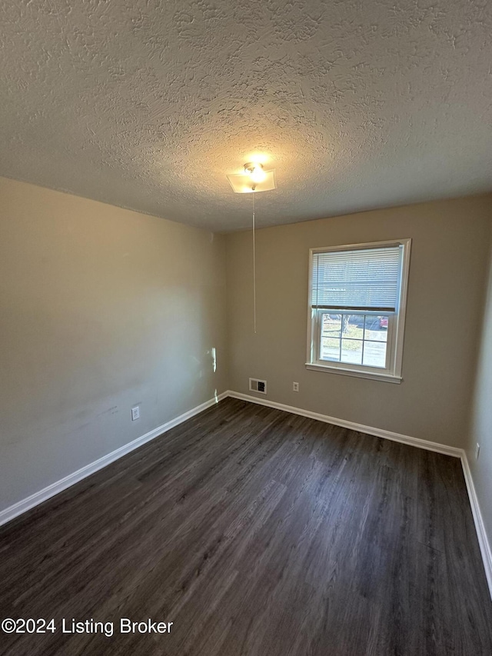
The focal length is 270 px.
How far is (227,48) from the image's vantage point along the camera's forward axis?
0.87m

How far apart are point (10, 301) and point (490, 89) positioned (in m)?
2.78

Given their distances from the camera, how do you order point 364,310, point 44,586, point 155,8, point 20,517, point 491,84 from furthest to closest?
point 364,310 → point 20,517 → point 44,586 → point 491,84 → point 155,8

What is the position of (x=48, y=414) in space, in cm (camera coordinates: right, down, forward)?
(-152, 66, 207)

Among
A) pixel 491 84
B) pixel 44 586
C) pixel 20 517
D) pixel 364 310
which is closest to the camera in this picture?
pixel 491 84

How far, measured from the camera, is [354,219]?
279cm

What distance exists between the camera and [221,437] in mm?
2914

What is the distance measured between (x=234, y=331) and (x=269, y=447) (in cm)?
168

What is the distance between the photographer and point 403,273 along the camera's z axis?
2.58m

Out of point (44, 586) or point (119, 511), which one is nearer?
point (44, 586)

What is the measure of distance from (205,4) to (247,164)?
0.95 m

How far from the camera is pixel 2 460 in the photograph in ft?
6.08

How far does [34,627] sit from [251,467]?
1.57 metres

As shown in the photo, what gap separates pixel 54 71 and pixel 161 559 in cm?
239

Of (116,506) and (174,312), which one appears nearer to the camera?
(116,506)

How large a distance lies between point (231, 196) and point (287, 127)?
1.00 metres

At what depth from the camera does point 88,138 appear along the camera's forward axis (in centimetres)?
136

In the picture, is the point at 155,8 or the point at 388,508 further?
the point at 388,508

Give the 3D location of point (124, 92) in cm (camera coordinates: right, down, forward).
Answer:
(-48, -92, 105)

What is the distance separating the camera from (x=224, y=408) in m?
3.59

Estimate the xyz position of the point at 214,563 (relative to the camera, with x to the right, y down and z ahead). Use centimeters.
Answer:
(-19, 139, 158)

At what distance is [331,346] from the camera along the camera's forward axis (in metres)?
3.14

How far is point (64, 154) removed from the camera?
1.51 m
